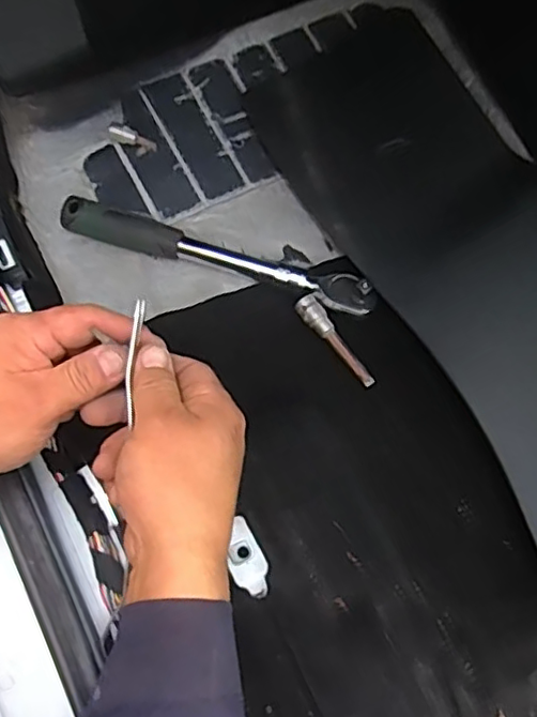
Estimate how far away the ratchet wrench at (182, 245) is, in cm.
61.6
